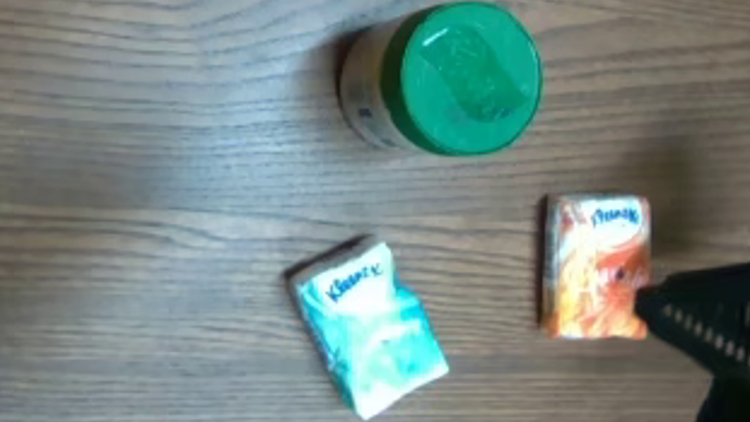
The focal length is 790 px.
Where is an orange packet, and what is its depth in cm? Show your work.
Pixel: (599, 225)
Edges: (595, 335), (599, 195)
Size in the image = sqrt((599 - 595)^2 + (335 - 195)^2) = 140 px
Real size ≈ 7.2 cm
Depth = focal length * real size / size in the image = 790 * 7.2 / 140 = 40.6 cm
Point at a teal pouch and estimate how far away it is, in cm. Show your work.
Pixel: (362, 312)
Edges: (333, 253), (403, 393)
Size in the image = sqrt((403 - 333)^2 + (393 - 253)^2) = 157 px
Real size ≈ 7.6 cm
Depth = focal length * real size / size in the image = 790 * 7.6 / 157 = 38.2 cm
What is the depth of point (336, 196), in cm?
39.8
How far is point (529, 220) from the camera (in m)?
0.43
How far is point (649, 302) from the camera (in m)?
0.38
